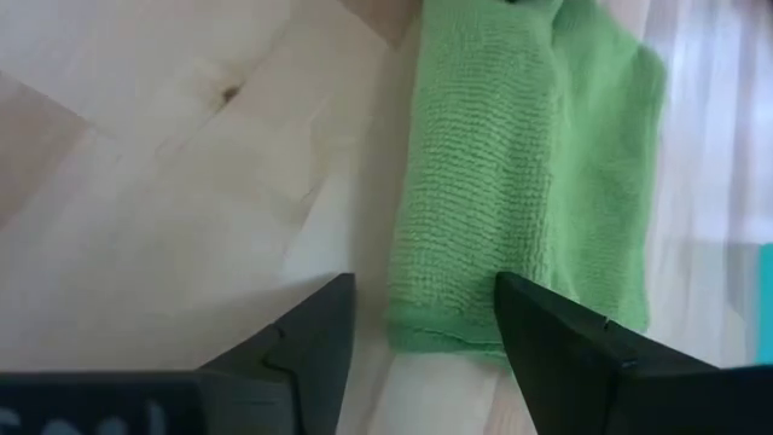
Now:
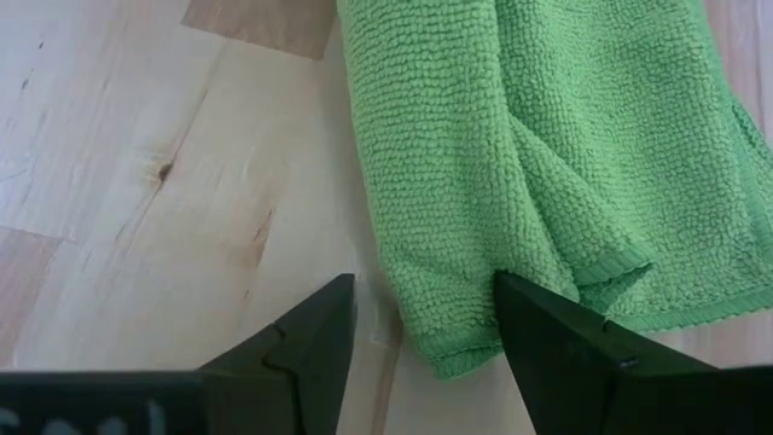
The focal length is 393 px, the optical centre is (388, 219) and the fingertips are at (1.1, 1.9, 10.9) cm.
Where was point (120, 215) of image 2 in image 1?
[169, 122]
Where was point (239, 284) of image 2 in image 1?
[279, 237]
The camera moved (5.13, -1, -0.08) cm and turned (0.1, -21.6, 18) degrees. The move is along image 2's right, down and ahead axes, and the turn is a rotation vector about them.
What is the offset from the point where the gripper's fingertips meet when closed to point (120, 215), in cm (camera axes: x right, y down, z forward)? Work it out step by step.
Match in image 1: (169, 122)
Lens distortion: small
Without the rotation = (169, 122) rotated by (-0.1, 21.6, -18) degrees = (318, 177)
Parallax in x = 318 - 120 = 198 px
Pixels from centre = 318 - 388 = -70 px
Depth = (focal length · move right - pixels from centre · move ahead) / parallax = (393 · 5.13 - (-70) · (-0.08)) / 198 = (2016.09 - 5.6) / 198 = 2010.49 / 198 = 10.2 cm
Right of the camera = (x - centre x) · depth / focal length = (120 - 388) · 10.2 / 393 = -7.0 cm
Down from the camera = (y - centre y) · depth / focal length = (215 - 219) · 10.2 / 393 = -0.1 cm
From the fingertips = (right, down, depth) - fingertips = (-7.0, -0.1, 10.2) - (1.1, 1.9, 10.9) = (-8.1, -2.0, -0.7) cm
Between the fingers? no
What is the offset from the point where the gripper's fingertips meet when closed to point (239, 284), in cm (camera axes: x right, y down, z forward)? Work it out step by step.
Match in image 1: (279, 237)
Lens distortion: small
Without the rotation = (279, 237) rotated by (-0.1, 21.6, -18) degrees = (438, 246)
Parallax in x = 438 - 239 = 199 px
Pixels from centre = 438 - 388 = 50 px
Depth = (focal length · move right - pixels from centre · move ahead) / parallax = (393 · 5.13 - 50 · (-0.08)) / 199 = (2016.09 - (-4)) / 199 = 2020.09 / 199 = 10.2 cm
Right of the camera = (x - centre x) · depth / focal length = (239 - 388) · 10.2 / 393 = -3.9 cm
Down from the camera = (y - centre y) · depth / focal length = (284 - 219) · 10.2 / 393 = 1.7 cm
From the fingertips = (right, down, depth) - fingertips = (-3.9, 1.7, 10.2) - (1.1, 1.9, 10.9) = (-5.0, -0.2, -0.7) cm
Between the fingers? maybe
